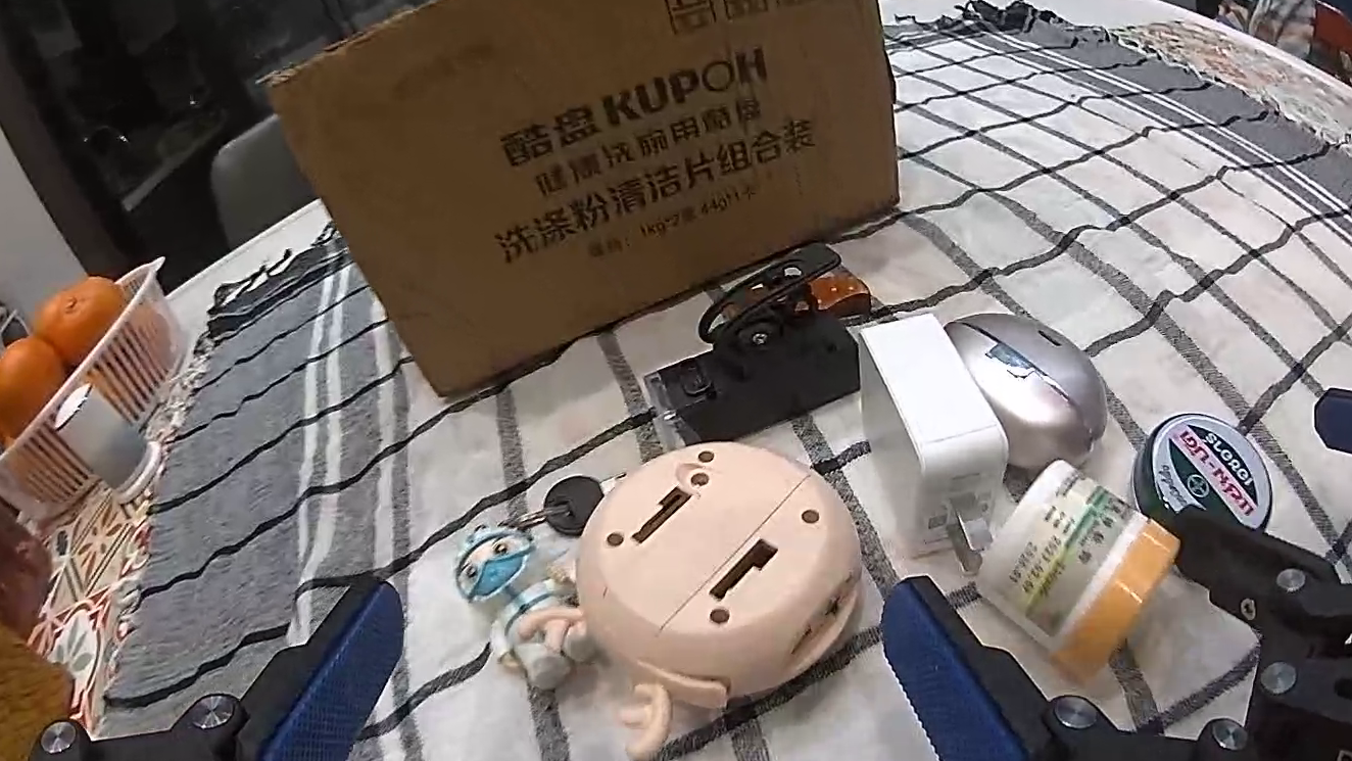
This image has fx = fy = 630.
<question>Is it accurate to tell a viewer of this photo that the pink round gadget sits on the left side of the small white cylinder @ (x=99, y=436)? Return JSON.</question>
<answer>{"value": "no"}</answer>
<question>Cropping steadily from the left border, which object starts losing pixels first: the small white cylinder @ (x=99, y=436) or the pink round gadget? Return JSON.</question>
<answer>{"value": "the small white cylinder"}</answer>
<question>In a depth image where larger numbers mean farther from the camera, which would have the smaller value, the pink round gadget or the small white cylinder @ (x=99, y=436)? Return JSON.</question>
<answer>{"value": "the pink round gadget"}</answer>
<question>First claim: the pink round gadget is nearer the camera than the small white cylinder @ (x=99, y=436). Second claim: the small white cylinder @ (x=99, y=436) is nearer the camera than the pink round gadget. Which is true, the first claim or the second claim? Return JSON.</question>
<answer>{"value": "the first claim"}</answer>
